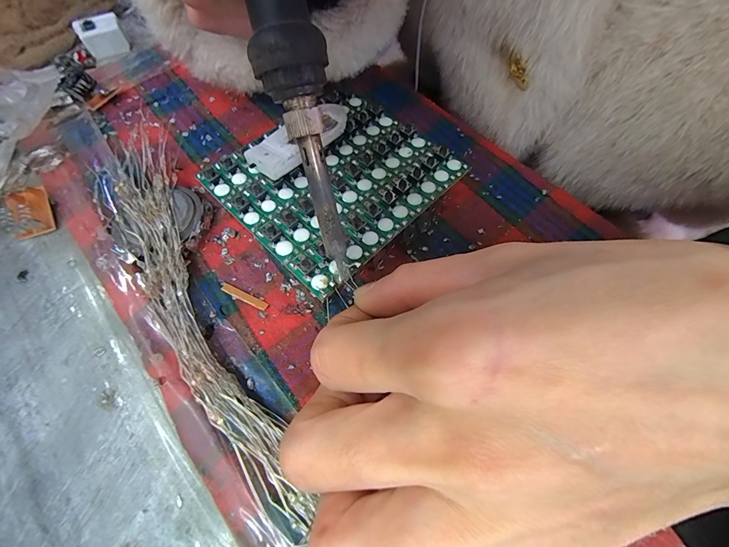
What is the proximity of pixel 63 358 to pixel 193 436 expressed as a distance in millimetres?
69

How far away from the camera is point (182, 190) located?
0.163 m

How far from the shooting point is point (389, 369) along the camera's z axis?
72mm

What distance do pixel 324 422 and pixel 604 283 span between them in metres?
0.068

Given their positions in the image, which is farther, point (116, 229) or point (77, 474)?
point (116, 229)

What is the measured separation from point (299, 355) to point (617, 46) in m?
0.168

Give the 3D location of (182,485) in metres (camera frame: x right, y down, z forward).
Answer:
(-0.063, 0.073, 0.119)

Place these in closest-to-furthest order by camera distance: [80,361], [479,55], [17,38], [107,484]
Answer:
[107,484] < [80,361] < [479,55] < [17,38]

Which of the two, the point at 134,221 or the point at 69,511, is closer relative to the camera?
the point at 69,511

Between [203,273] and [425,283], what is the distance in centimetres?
10.2

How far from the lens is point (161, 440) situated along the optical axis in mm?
126

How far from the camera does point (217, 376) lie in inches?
4.84

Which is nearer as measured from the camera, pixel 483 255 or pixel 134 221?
pixel 483 255

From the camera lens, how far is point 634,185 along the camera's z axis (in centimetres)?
16.0

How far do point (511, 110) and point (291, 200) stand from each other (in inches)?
4.60

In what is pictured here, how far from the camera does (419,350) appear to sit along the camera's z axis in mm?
65

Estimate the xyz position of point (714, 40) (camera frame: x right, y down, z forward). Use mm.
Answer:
(115, -76, 113)

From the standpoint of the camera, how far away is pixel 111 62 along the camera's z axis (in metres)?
0.232

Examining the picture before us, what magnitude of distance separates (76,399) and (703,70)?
0.256m

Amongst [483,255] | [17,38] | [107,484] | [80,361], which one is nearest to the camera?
[483,255]

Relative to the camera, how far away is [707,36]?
0.372 feet

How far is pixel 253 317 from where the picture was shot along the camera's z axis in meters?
0.144

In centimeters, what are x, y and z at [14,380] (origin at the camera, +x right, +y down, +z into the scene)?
(-13.8, 4.2, 13.6)
